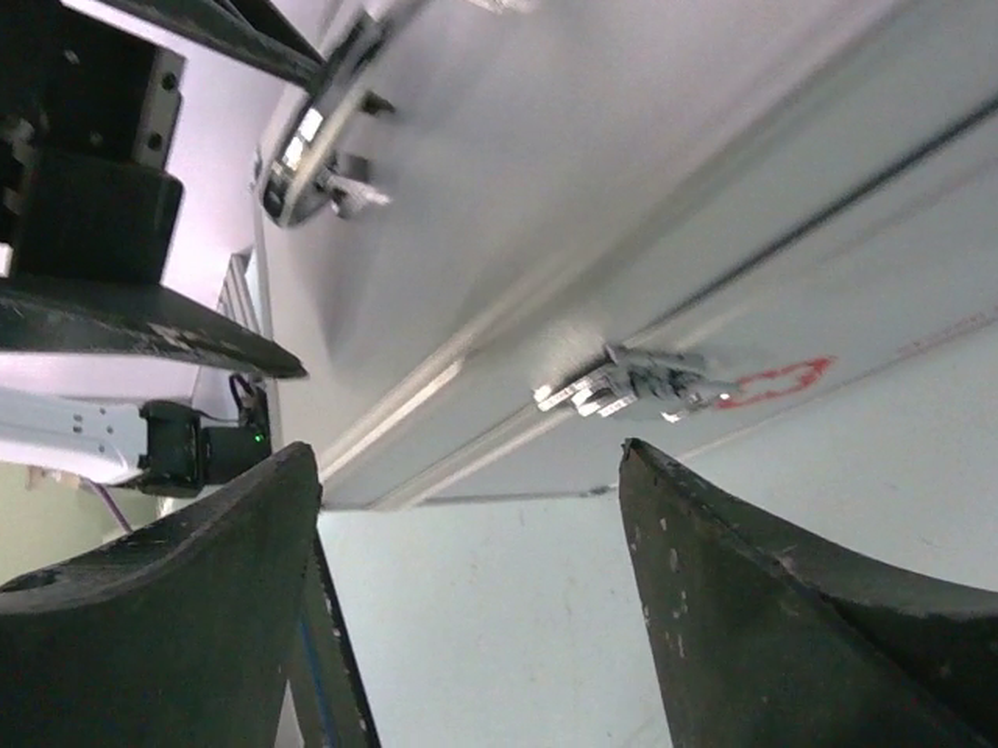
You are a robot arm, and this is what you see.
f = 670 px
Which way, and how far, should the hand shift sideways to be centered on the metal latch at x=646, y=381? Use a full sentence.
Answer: The lateral shift required before the jaws line up with the metal latch at x=646, y=381 is 4.2 centimetres to the right.
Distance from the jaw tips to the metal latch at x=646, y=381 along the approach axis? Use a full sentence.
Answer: Depth-wise, along the approach, the metal latch at x=646, y=381 lies in front of the fingers by 1.7 centimetres.
